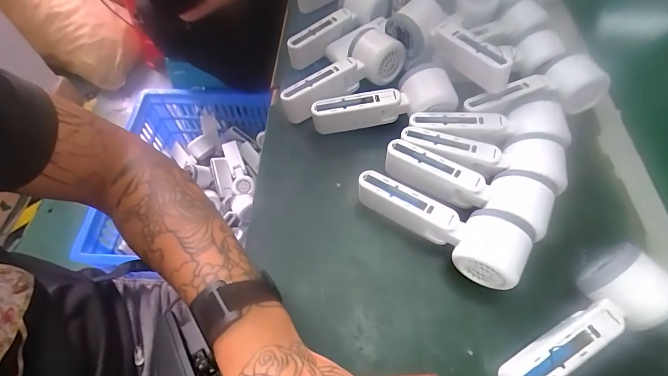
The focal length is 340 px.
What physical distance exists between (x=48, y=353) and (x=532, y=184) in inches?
17.99

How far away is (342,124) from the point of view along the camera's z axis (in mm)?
407

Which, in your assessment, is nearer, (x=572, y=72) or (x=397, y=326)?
(x=397, y=326)

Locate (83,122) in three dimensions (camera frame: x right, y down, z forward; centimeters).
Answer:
(-21.2, -5.6, 29.1)

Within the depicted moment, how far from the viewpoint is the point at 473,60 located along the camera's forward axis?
36.4 cm

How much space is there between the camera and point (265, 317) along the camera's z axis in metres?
0.248

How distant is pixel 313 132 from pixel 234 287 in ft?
0.728

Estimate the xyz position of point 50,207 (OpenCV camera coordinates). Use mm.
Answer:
(-905, 61, 1099)

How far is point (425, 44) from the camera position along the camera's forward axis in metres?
0.408

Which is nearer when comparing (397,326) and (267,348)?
(267,348)

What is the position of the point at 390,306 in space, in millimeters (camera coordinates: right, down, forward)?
(52, 110, 321)

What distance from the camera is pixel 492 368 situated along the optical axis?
293 mm

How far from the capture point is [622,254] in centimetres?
29.6

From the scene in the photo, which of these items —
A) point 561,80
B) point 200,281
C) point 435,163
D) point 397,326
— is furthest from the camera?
point 561,80

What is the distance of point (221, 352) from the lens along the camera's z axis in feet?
0.764

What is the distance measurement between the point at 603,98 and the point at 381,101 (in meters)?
0.254

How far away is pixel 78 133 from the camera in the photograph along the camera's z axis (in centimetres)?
28.5

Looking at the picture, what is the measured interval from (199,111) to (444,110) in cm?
70.7

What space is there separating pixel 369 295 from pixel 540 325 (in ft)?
0.499

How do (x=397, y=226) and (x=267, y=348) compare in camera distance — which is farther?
(x=397, y=226)

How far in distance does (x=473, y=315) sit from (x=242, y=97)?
74.4 cm

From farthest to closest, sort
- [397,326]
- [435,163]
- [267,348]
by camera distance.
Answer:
[435,163] > [397,326] > [267,348]

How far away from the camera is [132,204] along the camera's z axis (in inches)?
11.80
